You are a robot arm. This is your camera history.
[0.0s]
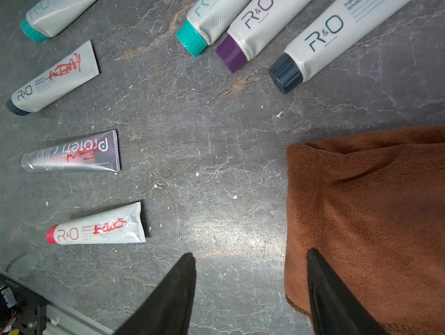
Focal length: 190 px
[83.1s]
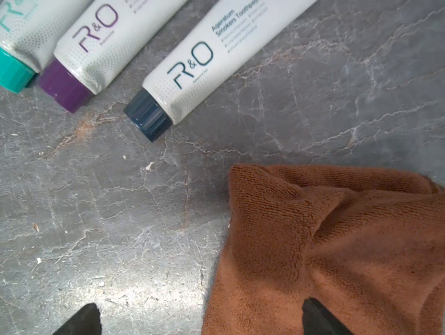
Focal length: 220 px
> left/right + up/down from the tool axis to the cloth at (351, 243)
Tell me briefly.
Move the gripper 8.6cm right and 0.8cm up.
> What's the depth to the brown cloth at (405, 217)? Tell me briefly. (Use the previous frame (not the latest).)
Roughly 14.0cm.
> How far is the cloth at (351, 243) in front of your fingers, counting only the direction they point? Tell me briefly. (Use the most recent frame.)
4.2cm in the pointing direction.
